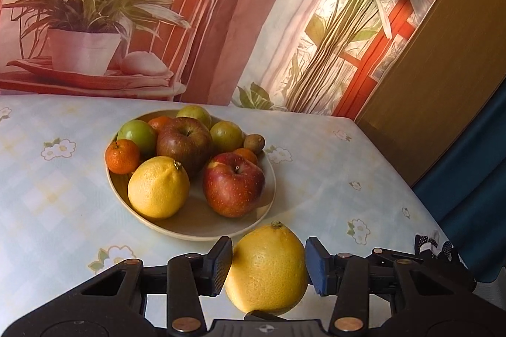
Against the small brown nut-like fruit at (253, 142), is the yellow citrus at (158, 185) positioned right or left in this shot?
a) right b) left
b
Which way does the yellow citrus need to move relative to the camera to reach the small brown nut-like fruit at (253, 142), farther or closer?
a) closer b) farther
b
Picture-wise, is the beige plate at (195, 222) up or down from the small brown nut-like fruit at (253, 142)?
a) down b) up
a
Check this for me: is the red-brown apple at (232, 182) wider than 90 mm?
a) Yes b) No
b
With respect to the red-brown apple at (232, 182), what is the relative position of the small brown nut-like fruit at (253, 142) along the camera's left/right, up/down and forward/back axes?
a) right 15 mm; up 47 mm; forward 81 mm b) right 15 mm; down 47 mm; forward 81 mm
a
